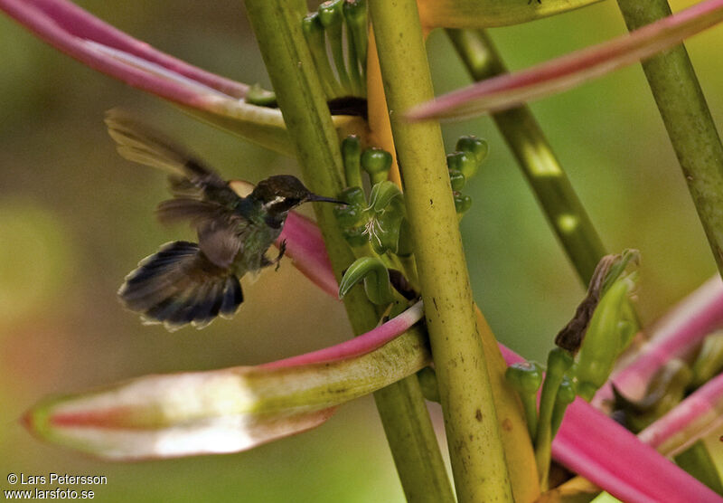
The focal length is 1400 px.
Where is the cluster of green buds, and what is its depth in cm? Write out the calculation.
Location: (578, 355)
Endpoints: (540, 481), (636, 251)
Apparent size = sqrt((636 - 540)**2 + (481 - 251)**2) = 249 px
True size ~ 10.5 cm
Depth = focal length * true size / apparent size = 1400 * 10.5 / 249 = 59.0 cm
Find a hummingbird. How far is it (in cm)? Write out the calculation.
Location: (214, 225)
Endpoints: (192, 155), (211, 321)
Apparent size = sqrt((211 - 192)**2 + (321 - 155)**2) = 167 px
True size ~ 8.4 cm
Depth = focal length * true size / apparent size = 1400 * 8.4 / 167 = 70.4 cm
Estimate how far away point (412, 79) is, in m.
0.51
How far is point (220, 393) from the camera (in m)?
0.47
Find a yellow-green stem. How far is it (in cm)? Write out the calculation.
Location: (535, 160)
Endpoints: (464, 30), (593, 270)
Apparent size = sqrt((593 - 464)**2 + (270 - 30)**2) = 272 px
True size ~ 13.2 cm
Depth = focal length * true size / apparent size = 1400 * 13.2 / 272 = 67.9 cm
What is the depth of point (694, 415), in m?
0.62
